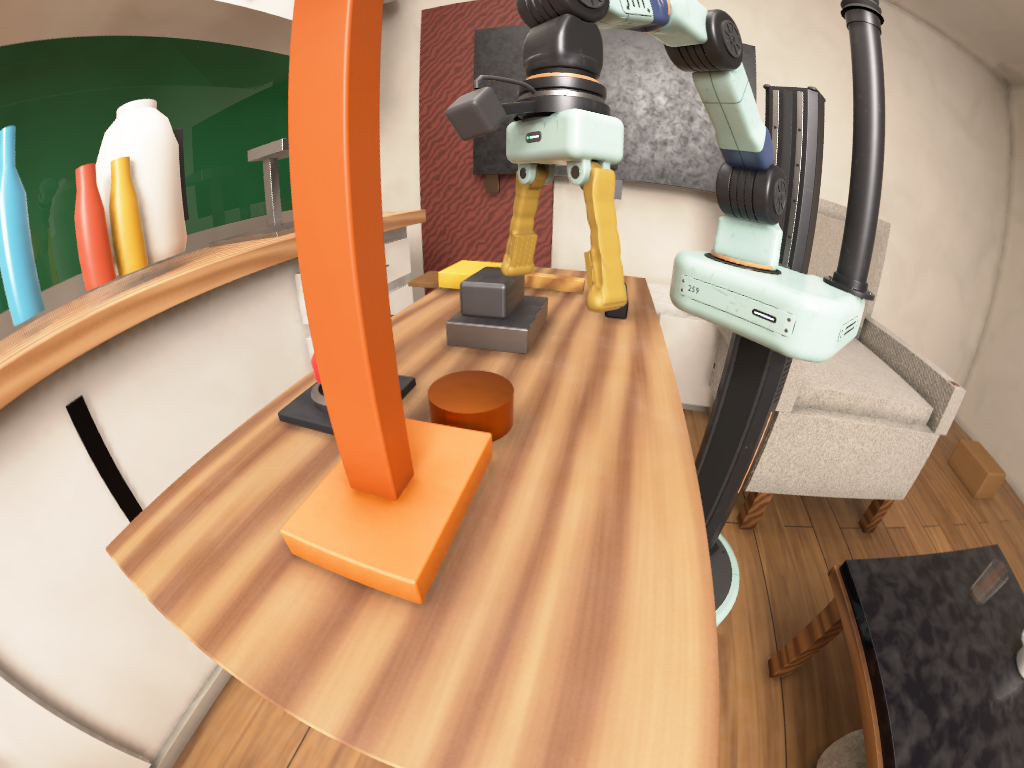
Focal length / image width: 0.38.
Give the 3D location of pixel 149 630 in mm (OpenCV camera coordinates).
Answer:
(-760, 517, 438)

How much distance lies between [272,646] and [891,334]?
198.0 cm

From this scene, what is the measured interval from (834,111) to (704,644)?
253.8cm

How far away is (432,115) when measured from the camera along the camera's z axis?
1.74 meters

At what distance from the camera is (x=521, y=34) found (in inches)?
53.80

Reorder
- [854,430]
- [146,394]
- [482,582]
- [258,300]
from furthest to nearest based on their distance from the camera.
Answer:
[854,430]
[258,300]
[146,394]
[482,582]

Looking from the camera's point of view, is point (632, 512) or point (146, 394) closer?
point (632, 512)

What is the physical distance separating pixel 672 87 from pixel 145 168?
6.486 ft

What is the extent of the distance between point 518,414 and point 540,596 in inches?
6.94

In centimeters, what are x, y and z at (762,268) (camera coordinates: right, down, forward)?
(32.7, -15.1, 42.0)

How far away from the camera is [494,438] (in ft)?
0.99

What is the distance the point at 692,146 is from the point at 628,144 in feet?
1.02

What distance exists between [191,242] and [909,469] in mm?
2752

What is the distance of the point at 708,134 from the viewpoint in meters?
1.41

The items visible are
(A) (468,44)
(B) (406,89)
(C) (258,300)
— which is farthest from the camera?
(B) (406,89)

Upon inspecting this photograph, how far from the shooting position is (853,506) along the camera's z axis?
1127mm

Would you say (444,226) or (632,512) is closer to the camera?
(632,512)

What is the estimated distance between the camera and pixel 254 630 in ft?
0.47

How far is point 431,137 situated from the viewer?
5.917ft

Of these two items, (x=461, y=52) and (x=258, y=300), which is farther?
(x=461, y=52)

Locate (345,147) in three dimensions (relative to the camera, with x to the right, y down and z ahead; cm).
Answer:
(-6.5, -9.2, 12.3)

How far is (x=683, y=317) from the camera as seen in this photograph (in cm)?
157.6

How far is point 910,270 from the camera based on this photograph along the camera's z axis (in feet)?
4.67
